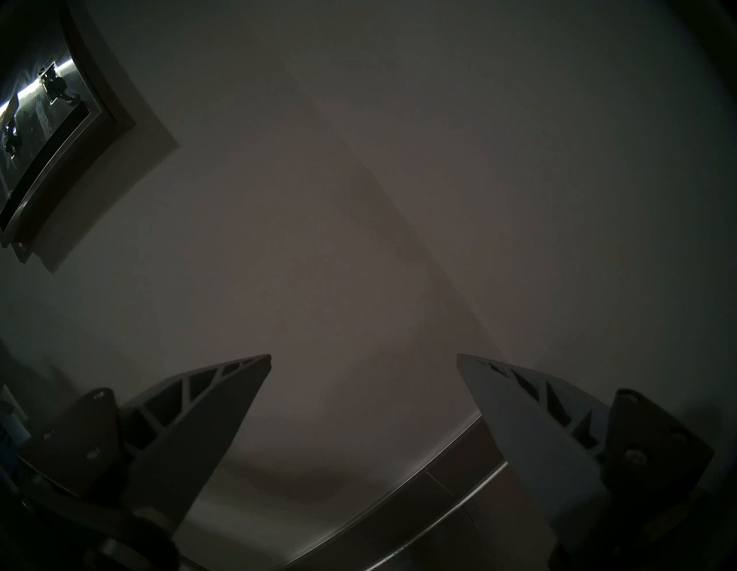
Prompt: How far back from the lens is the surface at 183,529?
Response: 473mm

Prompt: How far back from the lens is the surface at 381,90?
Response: 283mm

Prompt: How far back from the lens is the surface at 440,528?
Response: 570mm

